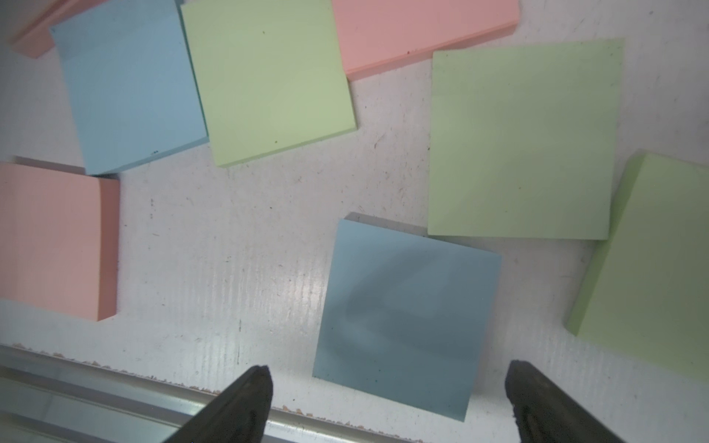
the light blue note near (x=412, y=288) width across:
7 cm
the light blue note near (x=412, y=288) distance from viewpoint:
11 cm
